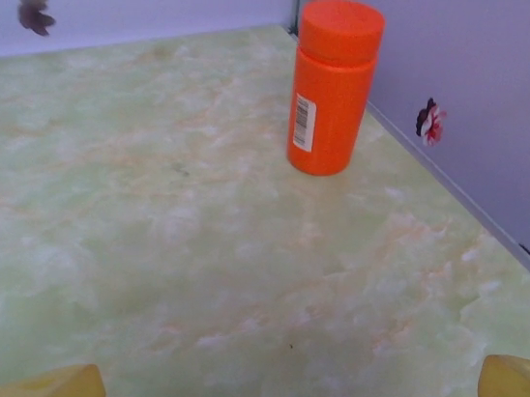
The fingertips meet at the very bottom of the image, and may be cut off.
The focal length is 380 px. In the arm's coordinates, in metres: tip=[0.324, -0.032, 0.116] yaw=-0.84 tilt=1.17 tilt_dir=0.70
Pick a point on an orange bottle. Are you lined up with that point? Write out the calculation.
Orange bottle: pixel (341, 31)
Where the gripper would land if lowered vertically: below the picture
Error right in the picture ≈ 0.033 m
Error up in the picture ≈ 0.189 m
Picture right, in the arm's axes = (cos(yaw), sin(yaw)) = (cos(-0.84), sin(-0.84)) = (0.667, -0.745)
Picture up, in the arm's axes = (-sin(yaw), cos(yaw)) = (0.745, 0.667)
Move = error right × picture right + error up × picture up = 0.033 × (0.667, -0.745) + 0.189 × (0.745, 0.667) = (0.163, 0.101) m
New position = tip + move = (0.324, -0.032) + (0.163, 0.101) = (0.487, 0.069) m
Length of the move = √(0.163² + 0.101²) = 0.192 m
Lined up (within 0.02 m)? 0.192 ≥ 0.02, so no
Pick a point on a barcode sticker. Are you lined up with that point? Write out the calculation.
Barcode sticker: pixel (305, 106)
Where the gripper would land if lowered vertically: below the picture
Error right in the picture ≈ 0.018 m
Error up in the picture ≈ 0.195 m
Picture right, in the arm's axes = (cos(yaw), sin(yaw)) = (cos(-0.84), sin(-0.84)) = (0.667, -0.745)
Picture up, in the arm's axes = (-sin(yaw), cos(yaw)) = (0.745, 0.667)
Move = error right × picture right + error up × picture up = 0.018 × (0.667, -0.745) + 0.195 × (0.745, 0.667) = (0.157, 0.117) m
New position = tip + move = (0.324, -0.032) + (0.157, 0.117) = (0.481, 0.085) m
Length of the move = √(0.157² + 0.117²) = 0.196 m
Lined up (within 0.02 m)? 0.196 ≥ 0.02, so no
